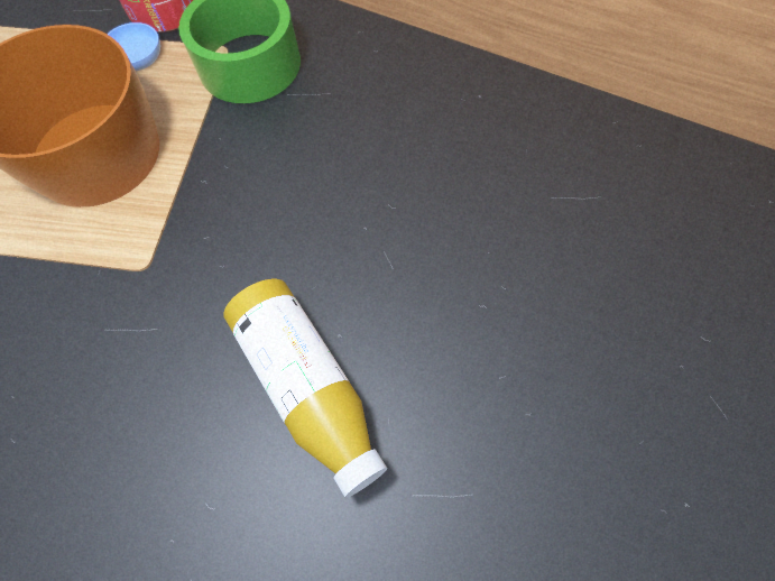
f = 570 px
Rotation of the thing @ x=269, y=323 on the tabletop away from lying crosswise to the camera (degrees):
57
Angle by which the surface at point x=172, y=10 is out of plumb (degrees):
0
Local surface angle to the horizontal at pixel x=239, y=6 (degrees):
90
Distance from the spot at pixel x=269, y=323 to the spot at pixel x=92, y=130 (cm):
18.5
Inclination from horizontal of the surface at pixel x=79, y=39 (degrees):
87
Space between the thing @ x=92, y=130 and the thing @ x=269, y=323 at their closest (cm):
14.9
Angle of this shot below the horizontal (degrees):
66
